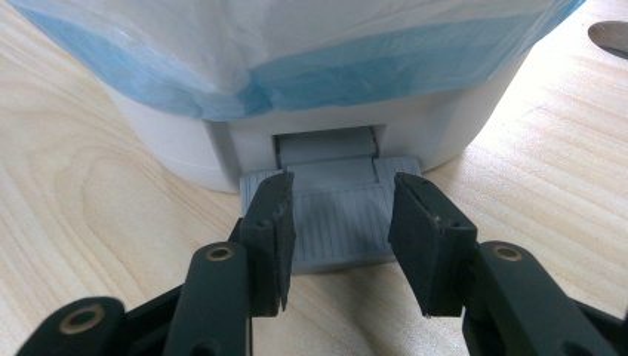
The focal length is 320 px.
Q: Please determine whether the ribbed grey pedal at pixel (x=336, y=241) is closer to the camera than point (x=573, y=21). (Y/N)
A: Y
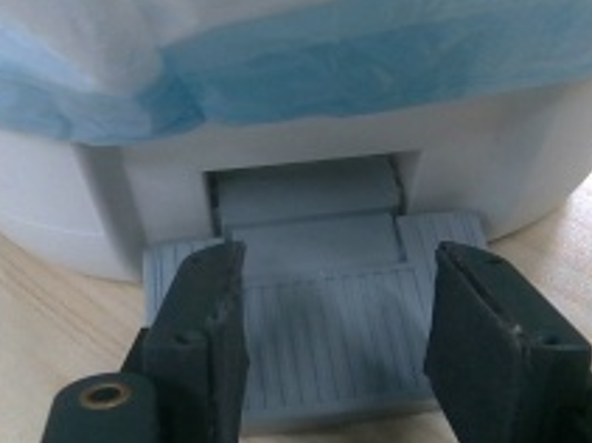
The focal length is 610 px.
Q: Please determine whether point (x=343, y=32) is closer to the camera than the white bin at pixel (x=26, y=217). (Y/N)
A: Y
